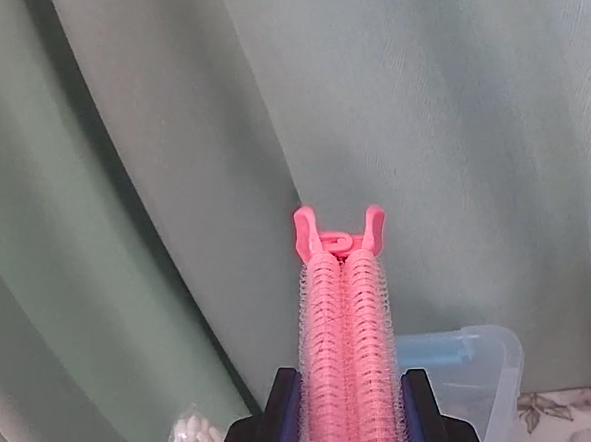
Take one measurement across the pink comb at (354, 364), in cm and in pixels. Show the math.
Real size ≈ 2.5 cm
Endpoints: (301, 369), (393, 362)
Apparent size = sqrt((393 - 301)^2 + (369 - 362)^2) = 92 px
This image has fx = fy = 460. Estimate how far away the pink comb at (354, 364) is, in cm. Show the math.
Distance from the camera = focal length * real size / apparent size = 460 * 2.5 / 92 = 12.5 cm
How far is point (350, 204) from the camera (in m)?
0.369
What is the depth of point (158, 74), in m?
0.335
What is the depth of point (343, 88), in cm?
30.3
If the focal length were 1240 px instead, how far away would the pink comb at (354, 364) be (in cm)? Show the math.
Distance from the camera = focal length * real size / apparent size = 1240 * 2.5 / 92 = 33.7 cm
